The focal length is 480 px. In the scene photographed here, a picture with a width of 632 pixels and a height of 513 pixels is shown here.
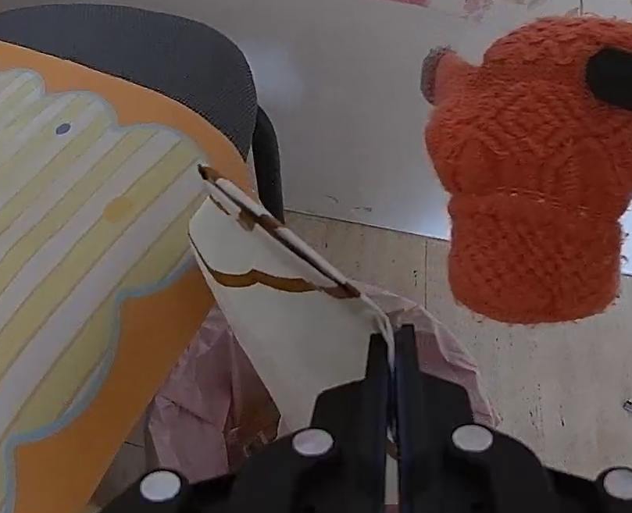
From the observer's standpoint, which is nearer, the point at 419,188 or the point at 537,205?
the point at 537,205

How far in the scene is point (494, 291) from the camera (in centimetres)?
17.3

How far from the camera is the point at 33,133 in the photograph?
0.23 metres

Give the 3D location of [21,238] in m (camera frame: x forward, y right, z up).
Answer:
(0.188, -0.134, 0.006)

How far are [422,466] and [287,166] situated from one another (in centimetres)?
71.8

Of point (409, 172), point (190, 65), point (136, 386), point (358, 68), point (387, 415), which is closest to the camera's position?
point (387, 415)

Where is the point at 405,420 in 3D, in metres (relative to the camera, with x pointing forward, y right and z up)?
(0.084, 0.016, -0.030)

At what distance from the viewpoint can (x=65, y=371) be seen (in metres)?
0.16

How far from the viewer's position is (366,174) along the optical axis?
2.479 feet

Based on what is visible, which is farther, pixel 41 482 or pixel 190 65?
pixel 190 65

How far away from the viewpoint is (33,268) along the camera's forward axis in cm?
18.0

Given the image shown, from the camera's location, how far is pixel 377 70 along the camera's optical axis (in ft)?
1.99

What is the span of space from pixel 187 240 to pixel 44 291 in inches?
2.76

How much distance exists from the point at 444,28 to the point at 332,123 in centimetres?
22.0

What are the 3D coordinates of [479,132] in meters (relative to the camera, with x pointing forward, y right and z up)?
(0.157, 0.056, 0.043)

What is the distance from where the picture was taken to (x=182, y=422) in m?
0.36

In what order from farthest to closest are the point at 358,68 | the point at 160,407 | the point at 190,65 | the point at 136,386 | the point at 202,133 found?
1. the point at 358,68
2. the point at 160,407
3. the point at 190,65
4. the point at 202,133
5. the point at 136,386

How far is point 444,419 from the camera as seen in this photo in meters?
0.08

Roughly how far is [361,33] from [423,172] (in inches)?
9.98

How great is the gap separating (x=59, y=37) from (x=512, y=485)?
36.6cm

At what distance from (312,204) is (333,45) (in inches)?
12.03

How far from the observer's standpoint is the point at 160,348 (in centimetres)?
19.4

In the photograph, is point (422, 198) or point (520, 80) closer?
point (520, 80)
